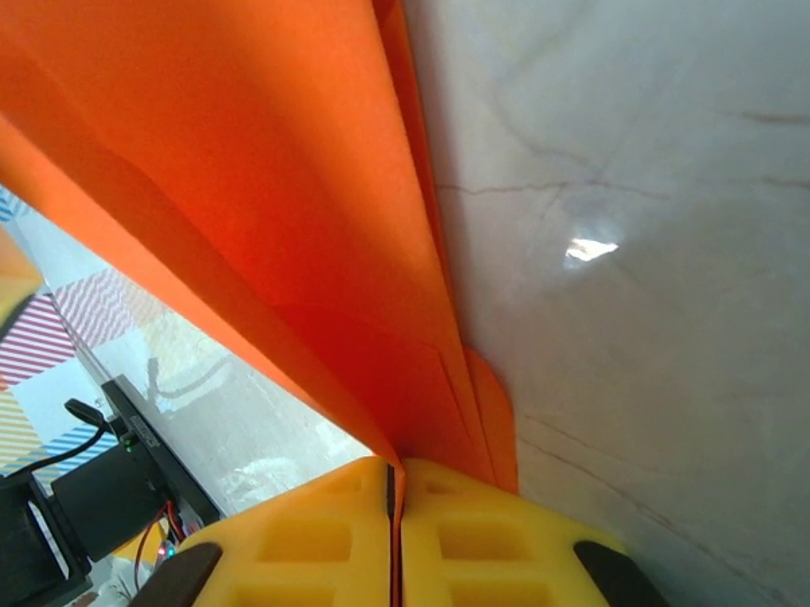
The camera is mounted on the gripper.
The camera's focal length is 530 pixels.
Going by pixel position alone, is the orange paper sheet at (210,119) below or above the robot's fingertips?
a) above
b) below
a) above
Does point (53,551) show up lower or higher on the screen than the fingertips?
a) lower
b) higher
a) lower
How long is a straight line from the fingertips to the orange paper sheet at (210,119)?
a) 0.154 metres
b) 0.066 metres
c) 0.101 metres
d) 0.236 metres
b) 0.066 metres
